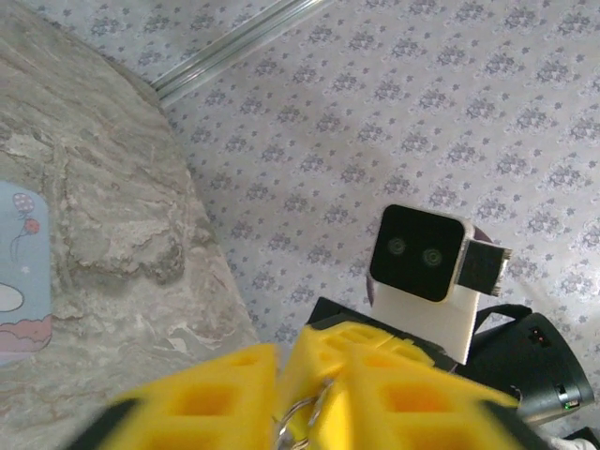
The surface at (555,375) or the wallpaper at (422,112), which one's closer?
The surface at (555,375).
How far from the camera would you say the surface at (565,390) is in inches?
Roughly 8 inches.
Need to know if the surface at (8,157) is further from the camera than the surface at (455,329).
Yes.
